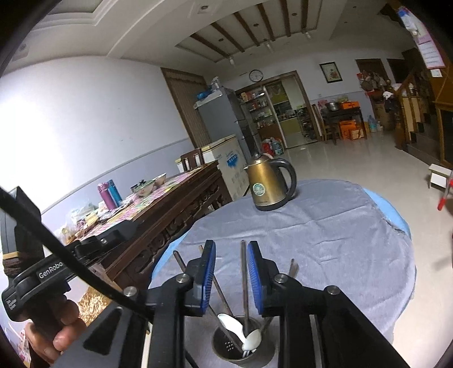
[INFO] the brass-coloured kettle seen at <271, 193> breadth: 191 millimeters
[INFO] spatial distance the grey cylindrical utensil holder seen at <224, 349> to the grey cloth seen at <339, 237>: 395 millimeters
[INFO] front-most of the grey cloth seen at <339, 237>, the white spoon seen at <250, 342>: the white spoon
